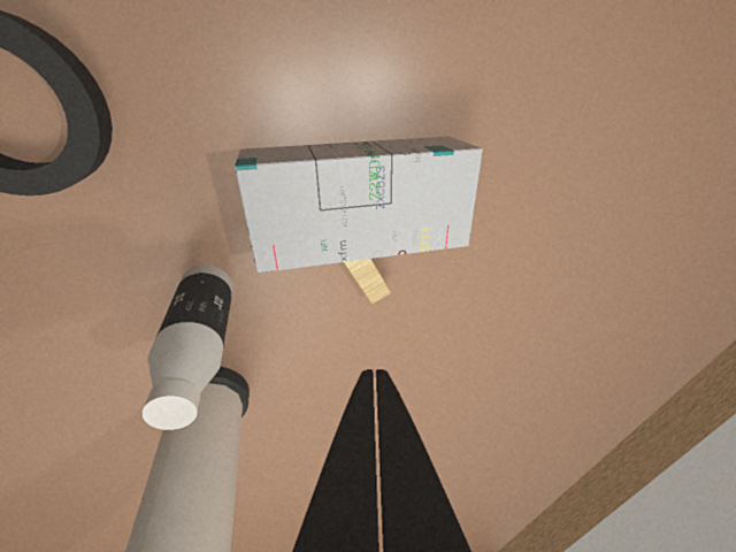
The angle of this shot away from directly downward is 33 deg.
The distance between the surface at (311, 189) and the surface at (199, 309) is 12.8cm.
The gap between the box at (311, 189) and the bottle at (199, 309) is 4.6cm.
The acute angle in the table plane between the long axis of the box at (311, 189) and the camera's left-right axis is 1 deg.
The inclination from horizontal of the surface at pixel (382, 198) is 0 deg.
